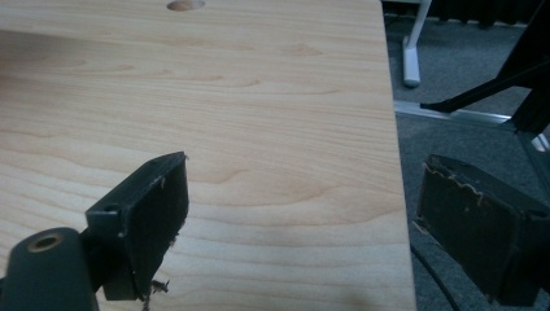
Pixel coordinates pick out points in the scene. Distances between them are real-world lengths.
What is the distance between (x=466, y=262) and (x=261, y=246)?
3.43 inches

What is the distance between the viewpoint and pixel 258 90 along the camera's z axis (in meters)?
0.230

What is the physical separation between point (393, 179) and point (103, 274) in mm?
151

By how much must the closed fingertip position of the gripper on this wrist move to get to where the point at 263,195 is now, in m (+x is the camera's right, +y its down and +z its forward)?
(-0.015, 0.014, 0.046)

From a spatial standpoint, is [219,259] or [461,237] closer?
[461,237]

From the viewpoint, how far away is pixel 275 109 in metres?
0.213

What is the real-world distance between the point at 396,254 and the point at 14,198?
208 millimetres

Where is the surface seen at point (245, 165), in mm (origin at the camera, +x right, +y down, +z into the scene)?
(-17, 6, 174)

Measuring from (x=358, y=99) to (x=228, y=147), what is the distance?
0.109 m

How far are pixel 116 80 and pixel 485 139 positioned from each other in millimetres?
1134

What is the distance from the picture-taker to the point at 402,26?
1.588m

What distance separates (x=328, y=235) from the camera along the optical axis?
142 mm

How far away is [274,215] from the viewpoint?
150 mm

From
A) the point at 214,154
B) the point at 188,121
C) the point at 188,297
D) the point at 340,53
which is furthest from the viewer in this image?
the point at 340,53

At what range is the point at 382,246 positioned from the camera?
137 millimetres

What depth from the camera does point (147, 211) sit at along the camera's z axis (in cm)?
6.9

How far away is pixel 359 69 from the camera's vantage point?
25.2 centimetres

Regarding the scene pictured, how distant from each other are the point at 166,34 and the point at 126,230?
0.994 ft

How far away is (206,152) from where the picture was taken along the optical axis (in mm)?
183

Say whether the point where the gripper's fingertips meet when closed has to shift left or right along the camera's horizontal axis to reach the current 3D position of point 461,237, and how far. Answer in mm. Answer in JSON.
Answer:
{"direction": "right", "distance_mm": 42}

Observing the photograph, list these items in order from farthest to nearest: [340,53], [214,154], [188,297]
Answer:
[340,53] > [214,154] > [188,297]

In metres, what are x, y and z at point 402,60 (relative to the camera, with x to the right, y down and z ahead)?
(0.607, -0.453, 1.318)

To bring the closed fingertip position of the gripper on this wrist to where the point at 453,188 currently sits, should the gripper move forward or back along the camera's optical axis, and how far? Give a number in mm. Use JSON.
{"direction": "back", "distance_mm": 35}

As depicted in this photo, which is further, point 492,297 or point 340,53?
point 340,53

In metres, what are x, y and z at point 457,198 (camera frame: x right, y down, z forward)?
(0.050, 0.012, 0.076)

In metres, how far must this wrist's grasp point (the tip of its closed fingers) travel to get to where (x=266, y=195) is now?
0.050

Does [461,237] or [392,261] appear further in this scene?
[392,261]
